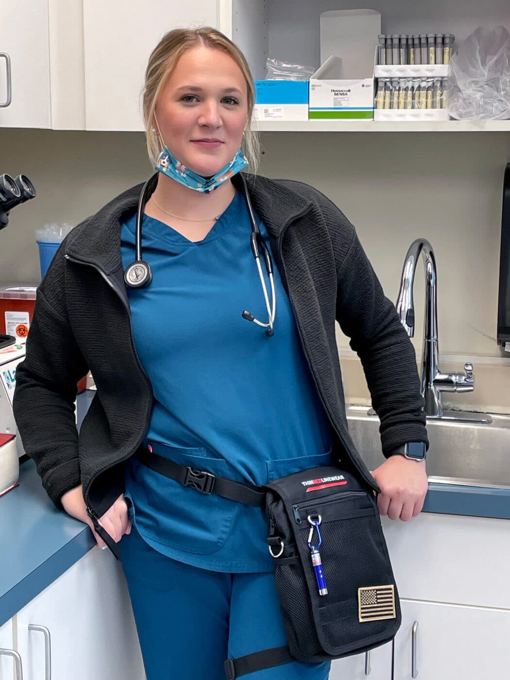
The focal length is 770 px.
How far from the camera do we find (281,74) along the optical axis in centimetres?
175

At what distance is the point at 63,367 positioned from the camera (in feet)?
4.02

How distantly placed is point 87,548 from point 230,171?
1.97 ft

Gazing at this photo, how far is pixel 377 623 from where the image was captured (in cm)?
111

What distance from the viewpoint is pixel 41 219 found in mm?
2154

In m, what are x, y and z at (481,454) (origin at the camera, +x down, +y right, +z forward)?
(0.26, 0.51, 1.76)

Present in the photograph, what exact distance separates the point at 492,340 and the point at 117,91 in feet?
3.53

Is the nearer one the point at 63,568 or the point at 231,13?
the point at 63,568

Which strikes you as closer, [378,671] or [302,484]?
[302,484]

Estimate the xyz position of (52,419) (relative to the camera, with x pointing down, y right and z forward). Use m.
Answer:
(0.13, -0.32, 1.23)

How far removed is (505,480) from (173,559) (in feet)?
2.91

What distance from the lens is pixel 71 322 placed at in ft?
3.80

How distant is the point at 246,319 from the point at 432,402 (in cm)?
83

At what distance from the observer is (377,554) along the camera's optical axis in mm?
1120

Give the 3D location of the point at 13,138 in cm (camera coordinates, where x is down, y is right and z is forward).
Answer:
(-55, -66, 212)

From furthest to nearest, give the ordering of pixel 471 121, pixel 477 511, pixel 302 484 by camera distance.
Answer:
pixel 471 121 → pixel 477 511 → pixel 302 484

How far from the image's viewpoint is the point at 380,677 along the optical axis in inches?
56.4

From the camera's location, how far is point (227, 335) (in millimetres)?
1088

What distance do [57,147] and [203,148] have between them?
3.63 ft

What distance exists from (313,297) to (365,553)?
375 millimetres

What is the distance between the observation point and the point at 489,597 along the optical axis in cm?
134

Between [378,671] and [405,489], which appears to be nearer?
[405,489]

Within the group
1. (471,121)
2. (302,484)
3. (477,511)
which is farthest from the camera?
(471,121)
